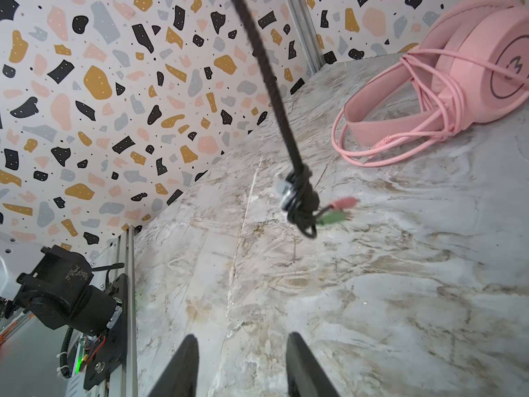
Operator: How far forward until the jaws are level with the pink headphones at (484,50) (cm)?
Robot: 20.4 centimeters
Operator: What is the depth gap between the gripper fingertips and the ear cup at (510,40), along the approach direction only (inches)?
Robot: 8.0 inches
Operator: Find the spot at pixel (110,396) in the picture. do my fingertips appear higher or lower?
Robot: Higher
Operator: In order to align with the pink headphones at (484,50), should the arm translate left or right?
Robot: Right
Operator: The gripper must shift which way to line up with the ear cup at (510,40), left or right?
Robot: Right
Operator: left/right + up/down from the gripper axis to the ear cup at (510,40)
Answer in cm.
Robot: Right 25.5 centimeters; up 12.0 centimeters
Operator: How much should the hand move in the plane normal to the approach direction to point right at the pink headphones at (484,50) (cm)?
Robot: Right 23.5 centimeters; up 11.2 centimeters
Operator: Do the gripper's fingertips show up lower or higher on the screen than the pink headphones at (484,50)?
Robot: Lower
